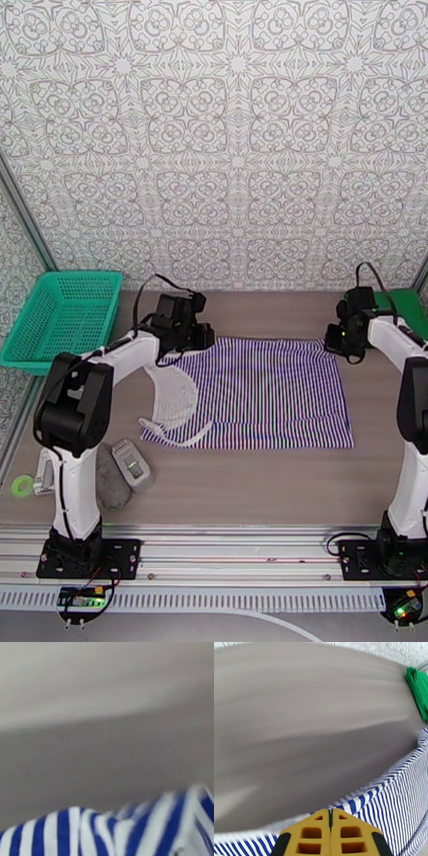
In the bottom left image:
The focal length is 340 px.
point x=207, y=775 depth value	13.5 centimetres.
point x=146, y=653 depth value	14.7 centimetres.
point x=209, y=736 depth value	13.5 centimetres.
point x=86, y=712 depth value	15.8 centimetres.
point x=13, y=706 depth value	17.5 centimetres.
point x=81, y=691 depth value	15.9 centimetres.
